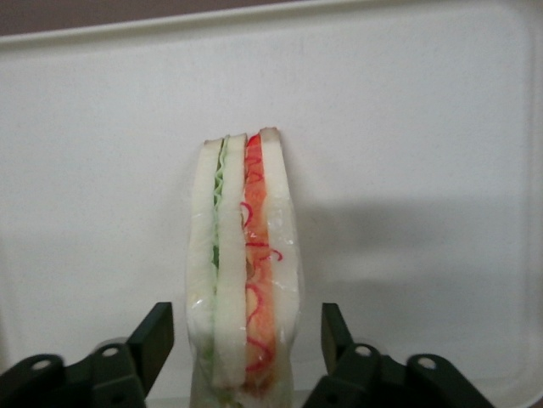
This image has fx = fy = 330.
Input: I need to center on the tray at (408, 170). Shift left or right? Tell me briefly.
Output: right
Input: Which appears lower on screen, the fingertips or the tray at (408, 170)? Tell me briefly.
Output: The fingertips are lower in the image.
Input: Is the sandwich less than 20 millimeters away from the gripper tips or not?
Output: No.
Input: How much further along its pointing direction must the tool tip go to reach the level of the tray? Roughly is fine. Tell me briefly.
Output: 52 millimeters more.
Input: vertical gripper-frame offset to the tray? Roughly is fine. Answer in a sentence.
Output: I'd say 68 millimeters up.
